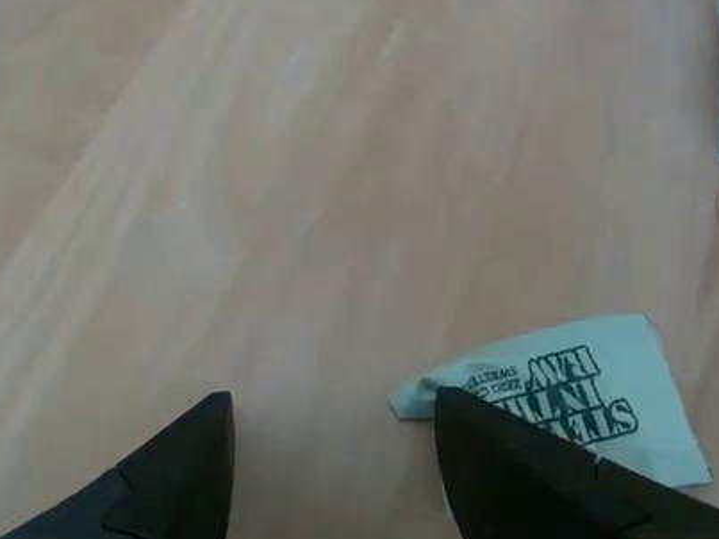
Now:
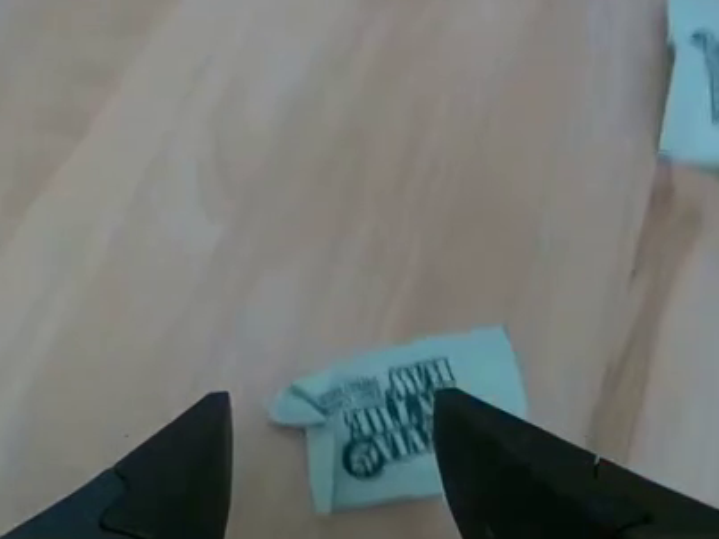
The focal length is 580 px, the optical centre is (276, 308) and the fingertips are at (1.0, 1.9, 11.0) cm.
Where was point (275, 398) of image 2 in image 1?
[406, 392]
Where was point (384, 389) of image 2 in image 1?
[524, 380]
